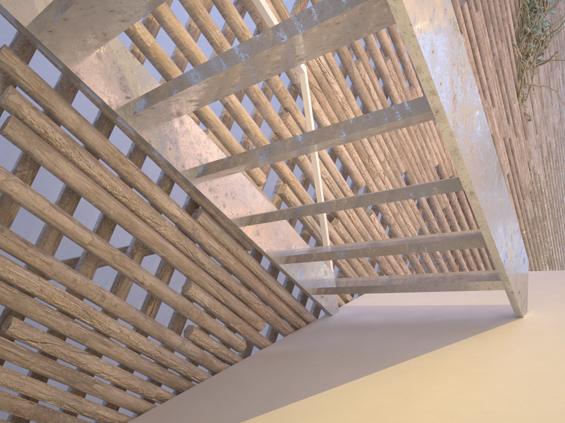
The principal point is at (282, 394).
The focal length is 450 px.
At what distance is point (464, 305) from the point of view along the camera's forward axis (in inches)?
47.2

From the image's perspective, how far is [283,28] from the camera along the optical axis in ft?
1.84

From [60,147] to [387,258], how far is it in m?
1.19

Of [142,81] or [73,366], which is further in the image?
[73,366]

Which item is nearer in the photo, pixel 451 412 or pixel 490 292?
pixel 451 412

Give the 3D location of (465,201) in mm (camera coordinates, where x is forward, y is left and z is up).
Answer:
(2214, -895, 940)

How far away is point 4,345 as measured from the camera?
0.71 metres

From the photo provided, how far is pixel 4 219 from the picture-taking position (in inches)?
29.2

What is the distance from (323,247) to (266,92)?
437mm

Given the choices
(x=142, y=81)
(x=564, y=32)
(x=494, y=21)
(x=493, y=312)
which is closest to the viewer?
(x=142, y=81)

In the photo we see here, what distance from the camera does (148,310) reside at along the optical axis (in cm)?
98

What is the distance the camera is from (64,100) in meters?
0.74

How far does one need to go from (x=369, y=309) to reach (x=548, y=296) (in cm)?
46

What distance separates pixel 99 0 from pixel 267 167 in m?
0.63

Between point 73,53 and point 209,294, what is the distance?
48 centimetres

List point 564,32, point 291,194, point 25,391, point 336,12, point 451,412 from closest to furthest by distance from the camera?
point 336,12 → point 451,412 → point 25,391 → point 291,194 → point 564,32

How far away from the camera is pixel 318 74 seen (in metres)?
1.24

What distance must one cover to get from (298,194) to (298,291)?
2461 millimetres

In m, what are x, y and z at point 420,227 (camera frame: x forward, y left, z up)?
(1.87, -0.57, 0.69)

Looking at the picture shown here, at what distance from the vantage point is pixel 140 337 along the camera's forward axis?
899 millimetres

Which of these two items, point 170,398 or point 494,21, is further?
point 494,21

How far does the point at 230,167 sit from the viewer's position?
84 centimetres

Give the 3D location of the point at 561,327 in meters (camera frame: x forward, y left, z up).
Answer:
(0.93, -0.57, 0.14)
